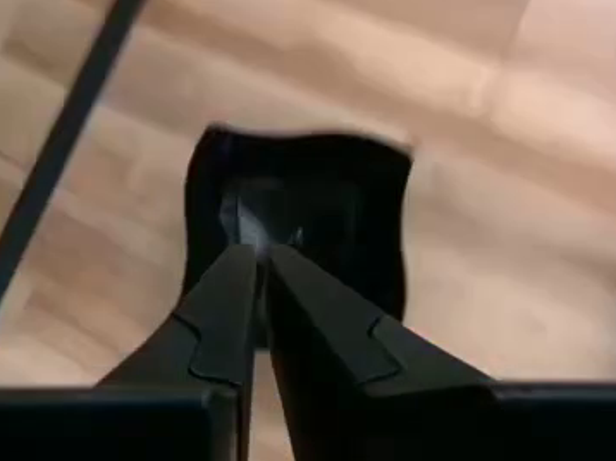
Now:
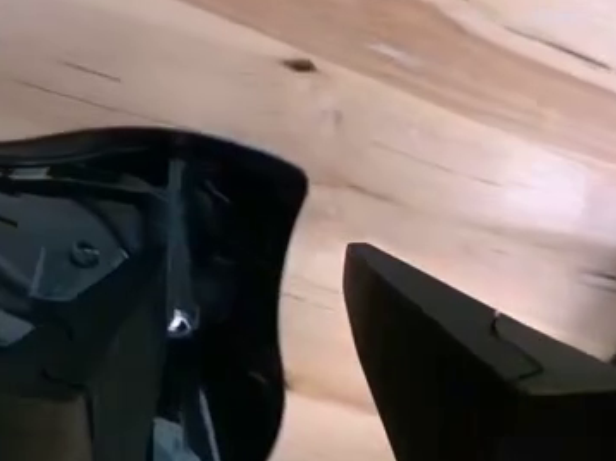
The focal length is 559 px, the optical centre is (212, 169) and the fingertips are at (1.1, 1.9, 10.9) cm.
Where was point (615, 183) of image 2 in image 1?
[615, 221]
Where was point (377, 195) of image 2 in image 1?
[470, 218]
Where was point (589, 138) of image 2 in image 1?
[587, 192]
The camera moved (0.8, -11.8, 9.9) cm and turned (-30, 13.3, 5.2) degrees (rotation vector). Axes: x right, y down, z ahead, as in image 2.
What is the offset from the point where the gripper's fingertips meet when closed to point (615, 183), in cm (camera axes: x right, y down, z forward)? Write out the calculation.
Same point in image 1: (615, 221)
Lens distortion: small
With the camera's turn undone = (615, 221) rotated by (30, -13.3, -5.2) degrees = (461, -107)
Parallax in y = -107 − 183 = -290 px
Pixels from centre = -107 − 169 = -276 px
Depth = (focal length × move down − pixels from centre × move ahead) ÷ parallax = (559 × (-11.8) − (-276) × 9.9) ÷ (-290) = (-6596.2 − (-2732.4)) ÷ (-290) = -3863.8 ÷ (-290) = 13.3 cm
Right of the camera = (x − centre x) × depth ÷ focal length = (615 − 212) × 13.3 ÷ 559 = 9.6 cm
Down from the camera = (y − centre y) × depth ÷ focal length = (183 − 169) × 13.3 ÷ 559 = 0.3 cm
Offset = (right, down, depth) − fingertips = (9.6, 0.3, 13.3) − (1.1, 1.9, 10.9) = (8.5, -1.6, 2.4) cm
Between the fingers? no
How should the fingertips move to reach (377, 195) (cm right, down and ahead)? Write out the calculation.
Same point in image 1: (470, 218)
Lens distortion: small
With the camera's turn undone = (470, 218) rotated by (30, -13.3, -5.2) degrees = (331, -104)
Parallax in y = -104 − 195 = -299 px
Pixels from centre = -104 − 169 = -273 px
Depth = (focal length × move down − pixels from centre × move ahead) ÷ parallax = (559 × (-11.8) − (-273) × 9.9) ÷ (-299) = (-6596.2 − (-2702.7)) ÷ (-299) = -3893.5 ÷ (-299) = 13.0 cm
Right of the camera = (x − centre x) × depth ÷ focal length = (377 − 212) × 13.0 ÷ 559 = 3.8 cm
Down from the camera = (y − centre y) × depth ÷ focal length = (195 − 169) × 13.0 ÷ 559 = 0.6 cm
Offset = (right, down, depth) − fingertips = (3.8, 0.6, 13.0) − (1.1, 1.9, 10.9) = (2.7, -1.3, 2.1) cm
Between the fingers? no
